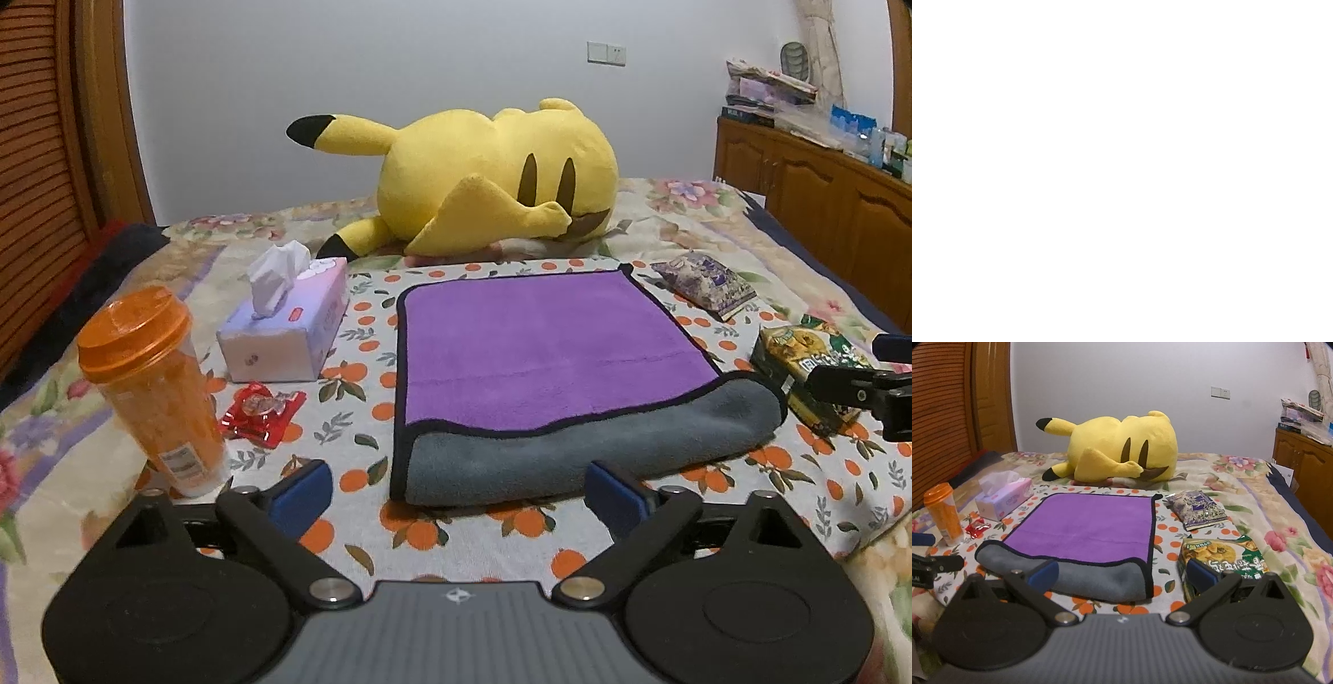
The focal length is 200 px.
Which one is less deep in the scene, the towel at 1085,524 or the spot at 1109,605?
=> The spot at 1109,605 is nearer.
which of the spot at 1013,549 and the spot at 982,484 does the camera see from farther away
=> I think the spot at 982,484.
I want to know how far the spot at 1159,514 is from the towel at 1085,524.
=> 16.8 centimeters
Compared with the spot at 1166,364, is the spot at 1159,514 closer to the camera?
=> Yes.
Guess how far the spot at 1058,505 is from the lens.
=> Somewhere near 47.6 centimeters.
